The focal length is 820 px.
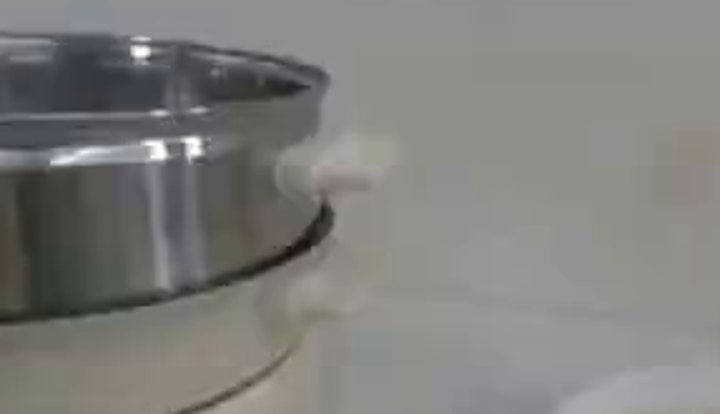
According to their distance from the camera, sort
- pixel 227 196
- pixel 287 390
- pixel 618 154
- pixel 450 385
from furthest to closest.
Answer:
1. pixel 618 154
2. pixel 450 385
3. pixel 287 390
4. pixel 227 196

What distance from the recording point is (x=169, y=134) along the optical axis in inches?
12.55

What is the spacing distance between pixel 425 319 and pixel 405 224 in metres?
0.085

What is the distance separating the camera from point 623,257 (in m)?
0.682

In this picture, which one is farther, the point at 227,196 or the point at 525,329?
the point at 525,329

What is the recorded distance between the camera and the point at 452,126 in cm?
69.1

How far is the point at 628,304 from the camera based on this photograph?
690mm

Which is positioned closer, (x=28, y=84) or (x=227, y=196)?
(x=227, y=196)

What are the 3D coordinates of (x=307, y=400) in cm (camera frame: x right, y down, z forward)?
(-2.5, 9.6, 40.8)

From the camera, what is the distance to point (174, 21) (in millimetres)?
753

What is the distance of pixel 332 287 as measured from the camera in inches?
15.64

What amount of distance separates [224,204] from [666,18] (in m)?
0.437

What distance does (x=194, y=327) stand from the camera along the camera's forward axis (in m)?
0.341

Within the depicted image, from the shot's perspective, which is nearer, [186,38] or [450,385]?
[450,385]

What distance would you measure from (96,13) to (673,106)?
1.650 ft

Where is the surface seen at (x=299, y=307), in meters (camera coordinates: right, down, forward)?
(-0.026, 0.047, 0.383)

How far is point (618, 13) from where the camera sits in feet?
2.080

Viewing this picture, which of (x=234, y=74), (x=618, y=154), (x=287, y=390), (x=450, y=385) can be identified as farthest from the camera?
(x=618, y=154)

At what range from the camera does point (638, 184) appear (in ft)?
2.176

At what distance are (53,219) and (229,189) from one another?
6.5 cm

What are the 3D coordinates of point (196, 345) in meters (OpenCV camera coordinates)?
(-0.066, 0.058, 0.347)

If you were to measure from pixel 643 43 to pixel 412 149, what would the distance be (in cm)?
20.7

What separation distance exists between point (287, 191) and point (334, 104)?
36.1 centimetres
